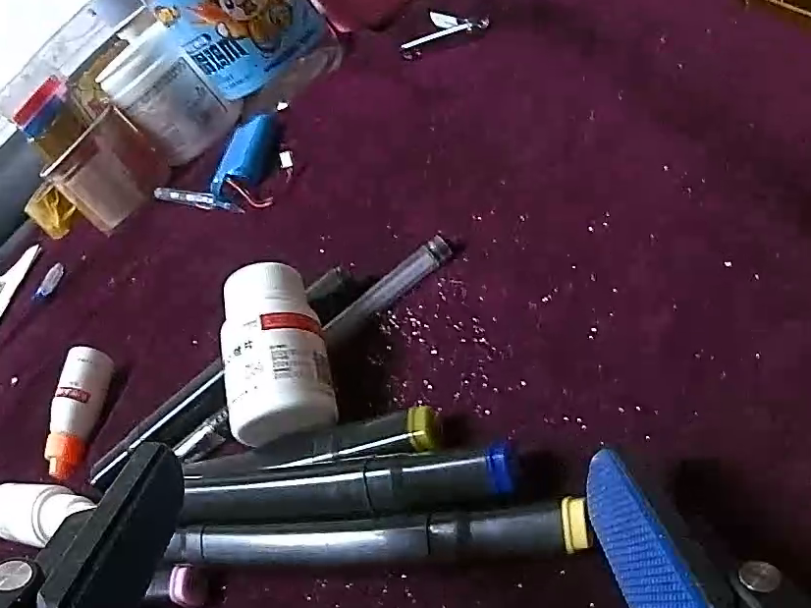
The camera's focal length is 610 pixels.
[request] Someone says the pill bottle at [272, 355] is farther from the camera than the blue battery pack. Are they right?
[reply] no
[request] In a Cartesian frame with y pointing up over the image, would subtracting the y of the pill bottle at [272, 355] from the y of the blue battery pack give a negative or positive number?
[reply] positive
[request] Hit the pill bottle at [272, 355] from its right side, as seen in the image: would it move toward the picture's middle?
[reply] no
